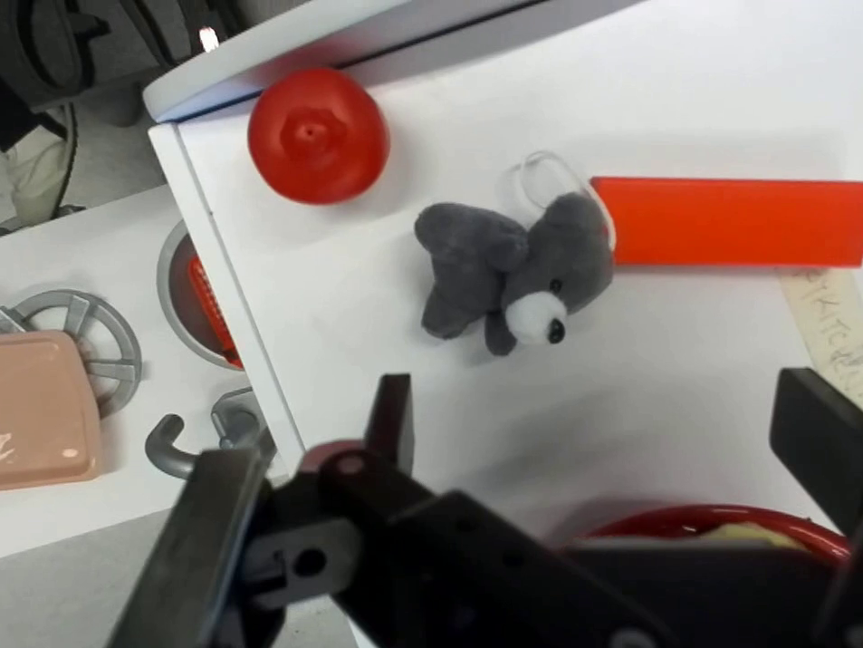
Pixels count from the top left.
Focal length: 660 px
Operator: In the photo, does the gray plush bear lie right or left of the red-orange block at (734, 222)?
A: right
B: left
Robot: B
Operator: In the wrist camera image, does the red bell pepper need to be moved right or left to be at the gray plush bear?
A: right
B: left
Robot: A
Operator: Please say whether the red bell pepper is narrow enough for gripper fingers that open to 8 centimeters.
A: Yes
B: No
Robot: A
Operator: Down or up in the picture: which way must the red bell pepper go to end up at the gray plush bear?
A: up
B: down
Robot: B
